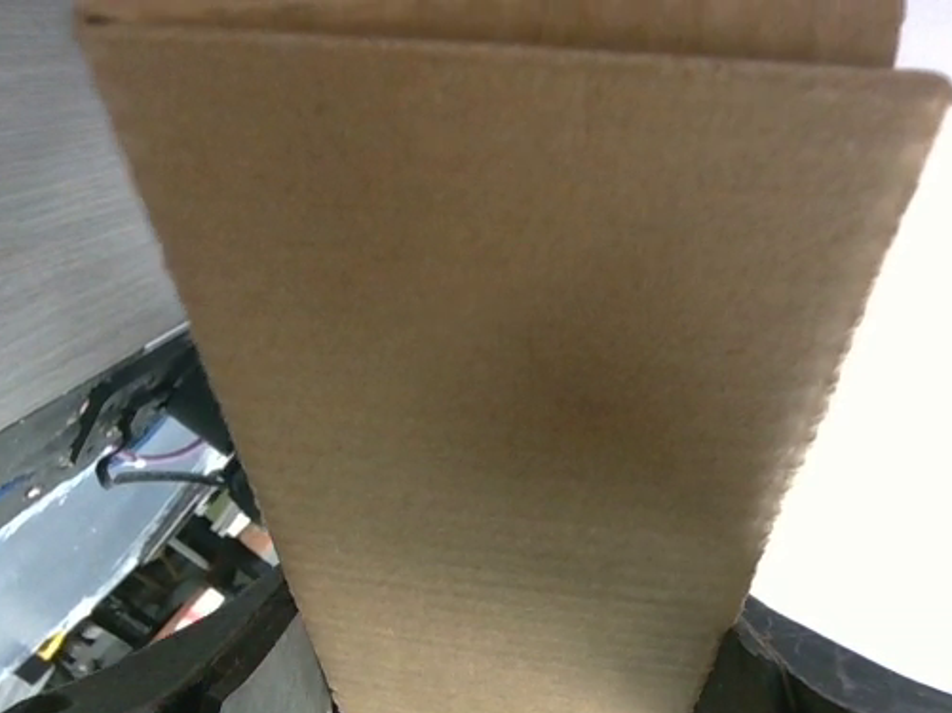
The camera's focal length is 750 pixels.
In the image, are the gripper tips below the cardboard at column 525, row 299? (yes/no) yes
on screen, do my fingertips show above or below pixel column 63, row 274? below
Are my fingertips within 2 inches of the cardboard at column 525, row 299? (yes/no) no
